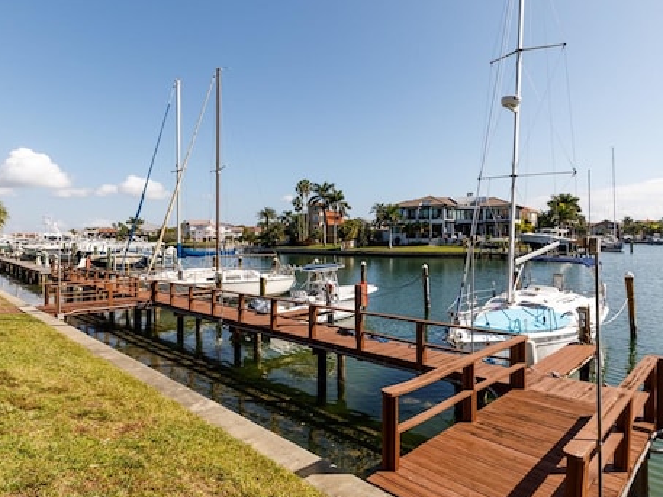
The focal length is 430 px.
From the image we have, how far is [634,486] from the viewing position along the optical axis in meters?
7.07

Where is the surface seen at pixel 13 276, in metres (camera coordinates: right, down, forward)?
(-34.15, 2.98, 46.54)

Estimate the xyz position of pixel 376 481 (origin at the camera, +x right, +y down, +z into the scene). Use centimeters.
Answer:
(56, 291, 538)

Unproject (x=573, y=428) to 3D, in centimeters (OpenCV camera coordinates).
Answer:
(383, 284, 675)

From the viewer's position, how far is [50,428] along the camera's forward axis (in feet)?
20.3

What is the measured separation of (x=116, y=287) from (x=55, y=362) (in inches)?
496

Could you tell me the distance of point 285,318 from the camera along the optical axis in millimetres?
15136

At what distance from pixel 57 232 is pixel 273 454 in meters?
66.4

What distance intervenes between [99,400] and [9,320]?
9467 millimetres

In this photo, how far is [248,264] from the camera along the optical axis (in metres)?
72.1

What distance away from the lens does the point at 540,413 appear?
7300 millimetres

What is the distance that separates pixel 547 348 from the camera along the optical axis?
13565 millimetres

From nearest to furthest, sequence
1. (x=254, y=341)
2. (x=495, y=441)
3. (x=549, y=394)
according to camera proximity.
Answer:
(x=495, y=441), (x=549, y=394), (x=254, y=341)

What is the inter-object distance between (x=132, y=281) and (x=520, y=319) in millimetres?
17577

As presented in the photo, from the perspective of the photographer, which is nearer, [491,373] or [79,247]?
[491,373]

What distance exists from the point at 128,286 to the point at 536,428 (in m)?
20.1

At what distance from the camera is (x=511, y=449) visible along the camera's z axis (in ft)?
20.2

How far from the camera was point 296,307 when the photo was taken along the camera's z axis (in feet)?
71.9

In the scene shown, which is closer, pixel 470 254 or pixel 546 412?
pixel 546 412

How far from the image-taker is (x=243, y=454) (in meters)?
6.00

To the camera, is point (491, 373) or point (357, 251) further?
point (357, 251)

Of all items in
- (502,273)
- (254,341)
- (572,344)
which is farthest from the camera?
(502,273)

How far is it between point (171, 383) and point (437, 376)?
5851mm
